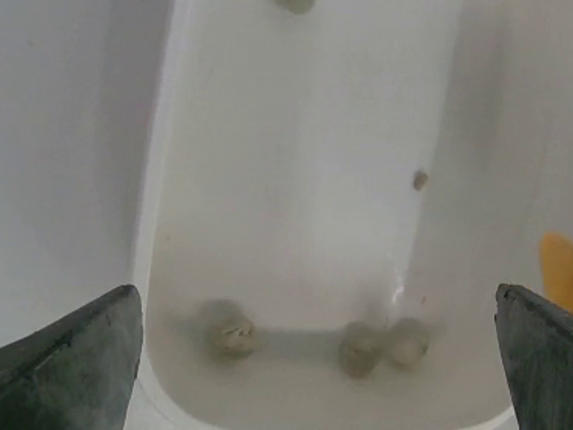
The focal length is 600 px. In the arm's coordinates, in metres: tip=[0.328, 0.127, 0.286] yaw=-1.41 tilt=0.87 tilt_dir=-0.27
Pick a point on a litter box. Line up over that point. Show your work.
Litter box: pixel (385, 93)
Spot straight below the gripper: (138, 215)
Offset right in the image ≈ 0.191 m
Offset up in the image ≈ 0.085 m
Image right, in the arm's axes = (cos(yaw), sin(yaw)) = (cos(-1.41), sin(-1.41)) = (0.160, -0.987)
Image up, in the arm's axes = (-sin(yaw), cos(yaw)) = (0.987, 0.160)
Move = offset right × image right + offset up × image up = 0.191 × (0.160, -0.987) + 0.085 × (0.987, 0.160) = (0.114, -0.175) m
Goal = tip + move = (0.328, 0.127) + (0.114, -0.175) = (0.442, -0.048) m
Distance to move = √(0.114² + (-0.175)²) = 0.209 m
Already lined up (within 0.02 m)? 0.209 ≥ 0.02, so no
